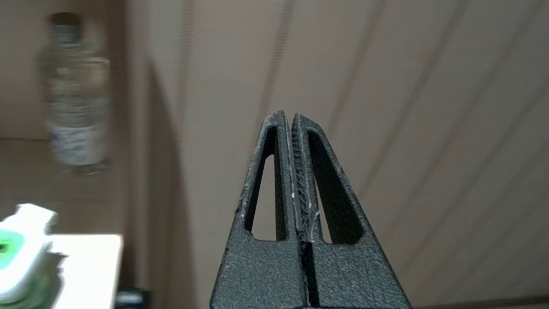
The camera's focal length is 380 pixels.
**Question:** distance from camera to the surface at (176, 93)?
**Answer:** Approximately 43.4 centimetres.

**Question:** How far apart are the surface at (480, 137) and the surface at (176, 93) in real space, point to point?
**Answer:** Approximately 46.2 centimetres.

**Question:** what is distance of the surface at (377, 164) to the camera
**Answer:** Approximately 58.7 centimetres.

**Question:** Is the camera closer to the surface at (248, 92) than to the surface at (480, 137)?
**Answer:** Yep.

